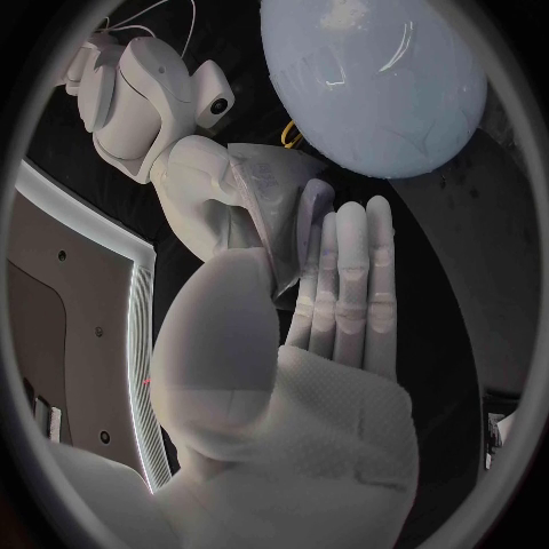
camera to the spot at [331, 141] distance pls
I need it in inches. About 3.3 inches.
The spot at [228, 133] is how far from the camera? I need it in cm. About 80.1 centimetres.
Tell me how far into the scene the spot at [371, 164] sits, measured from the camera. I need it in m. About 0.080 metres.
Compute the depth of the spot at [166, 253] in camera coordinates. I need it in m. About 1.174 metres.
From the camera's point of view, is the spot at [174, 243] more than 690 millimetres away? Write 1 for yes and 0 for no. 1
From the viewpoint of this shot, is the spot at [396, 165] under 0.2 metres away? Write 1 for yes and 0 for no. 1
